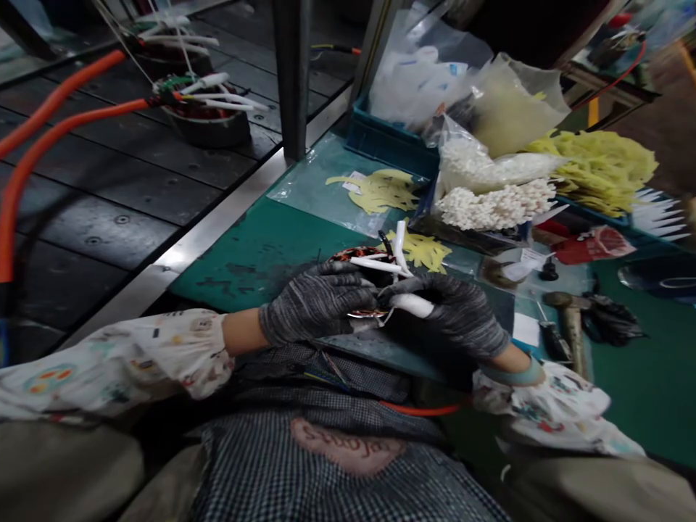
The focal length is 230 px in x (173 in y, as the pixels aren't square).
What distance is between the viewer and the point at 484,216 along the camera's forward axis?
302 mm

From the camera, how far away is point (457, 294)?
223mm

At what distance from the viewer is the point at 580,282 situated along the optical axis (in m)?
0.466

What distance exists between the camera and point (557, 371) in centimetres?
24.9

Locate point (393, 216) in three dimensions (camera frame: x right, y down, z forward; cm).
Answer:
(8.3, -10.8, 41.8)

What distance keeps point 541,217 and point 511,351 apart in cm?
37.2

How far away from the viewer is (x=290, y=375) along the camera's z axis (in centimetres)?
40.7

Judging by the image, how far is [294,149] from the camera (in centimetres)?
38.5

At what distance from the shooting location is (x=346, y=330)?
254 millimetres

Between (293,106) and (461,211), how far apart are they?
11.56 inches

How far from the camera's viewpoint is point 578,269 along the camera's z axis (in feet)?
1.605

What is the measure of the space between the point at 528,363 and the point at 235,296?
0.352m

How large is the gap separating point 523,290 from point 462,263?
13.2cm

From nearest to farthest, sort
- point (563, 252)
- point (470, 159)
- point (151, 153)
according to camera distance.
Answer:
1. point (470, 159)
2. point (151, 153)
3. point (563, 252)

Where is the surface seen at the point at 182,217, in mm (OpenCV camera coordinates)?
(-246, -87, 338)

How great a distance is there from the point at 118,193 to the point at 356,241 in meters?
0.366

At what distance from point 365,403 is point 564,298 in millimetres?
409

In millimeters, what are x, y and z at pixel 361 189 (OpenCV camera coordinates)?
(24, -175, 421)

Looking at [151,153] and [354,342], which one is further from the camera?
[151,153]

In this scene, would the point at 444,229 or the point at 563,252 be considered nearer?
the point at 444,229

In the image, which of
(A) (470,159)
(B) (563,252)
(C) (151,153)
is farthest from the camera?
(B) (563,252)

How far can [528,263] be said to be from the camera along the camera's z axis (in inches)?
15.20

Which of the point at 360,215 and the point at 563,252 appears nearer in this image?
the point at 360,215
